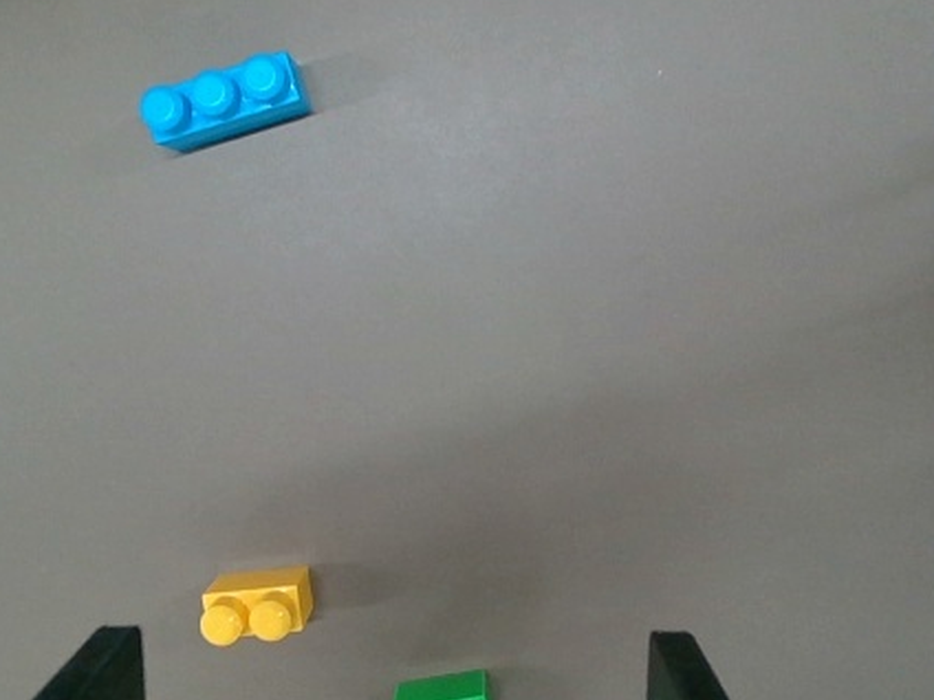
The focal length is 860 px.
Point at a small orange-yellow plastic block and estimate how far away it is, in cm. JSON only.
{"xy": [267, 604], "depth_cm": 53.0}
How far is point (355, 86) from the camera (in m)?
0.556
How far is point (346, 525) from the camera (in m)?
0.579
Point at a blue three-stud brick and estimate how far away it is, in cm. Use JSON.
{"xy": [254, 95], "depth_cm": 51.9}
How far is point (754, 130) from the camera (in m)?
0.552
